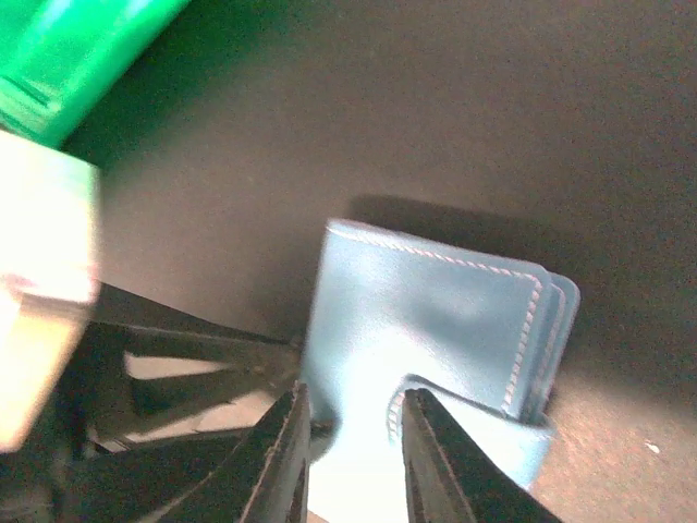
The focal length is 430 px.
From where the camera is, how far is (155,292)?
0.207 metres

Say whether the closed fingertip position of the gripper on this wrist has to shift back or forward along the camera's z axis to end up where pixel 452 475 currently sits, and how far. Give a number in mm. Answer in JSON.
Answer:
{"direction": "back", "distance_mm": 39}

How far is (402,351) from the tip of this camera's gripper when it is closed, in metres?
0.037

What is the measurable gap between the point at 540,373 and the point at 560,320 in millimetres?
16

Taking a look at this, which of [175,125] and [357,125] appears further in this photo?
[175,125]

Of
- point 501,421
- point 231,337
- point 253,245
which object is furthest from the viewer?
point 253,245

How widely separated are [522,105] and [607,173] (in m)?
0.031

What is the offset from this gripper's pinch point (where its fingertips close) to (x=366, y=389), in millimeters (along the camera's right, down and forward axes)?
(4, 7, 40)

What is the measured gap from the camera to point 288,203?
16.8cm

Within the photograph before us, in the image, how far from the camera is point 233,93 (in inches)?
6.90

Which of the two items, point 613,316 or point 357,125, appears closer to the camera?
point 613,316

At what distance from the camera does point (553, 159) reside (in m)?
0.124

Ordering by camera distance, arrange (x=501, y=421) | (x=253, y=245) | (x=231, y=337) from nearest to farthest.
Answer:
1. (x=501, y=421)
2. (x=231, y=337)
3. (x=253, y=245)

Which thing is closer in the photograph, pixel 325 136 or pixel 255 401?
pixel 325 136

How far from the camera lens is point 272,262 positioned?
17.4cm

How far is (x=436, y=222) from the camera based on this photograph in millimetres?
142

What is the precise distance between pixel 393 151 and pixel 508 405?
87 millimetres

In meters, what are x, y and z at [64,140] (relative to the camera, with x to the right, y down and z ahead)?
(-0.153, -0.067, 0.232)

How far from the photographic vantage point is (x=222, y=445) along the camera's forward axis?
0.111m

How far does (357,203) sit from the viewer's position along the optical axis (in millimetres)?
154

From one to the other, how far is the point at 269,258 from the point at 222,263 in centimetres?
2.6

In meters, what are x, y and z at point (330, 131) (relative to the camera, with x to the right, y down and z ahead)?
(-0.005, -0.048, 0.157)

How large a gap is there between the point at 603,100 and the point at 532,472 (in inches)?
4.12

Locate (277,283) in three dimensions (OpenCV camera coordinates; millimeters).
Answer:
(-27, 8, 174)

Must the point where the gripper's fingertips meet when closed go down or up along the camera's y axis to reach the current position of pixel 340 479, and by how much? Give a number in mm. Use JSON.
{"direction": "down", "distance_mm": 40}

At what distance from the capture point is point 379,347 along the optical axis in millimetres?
132
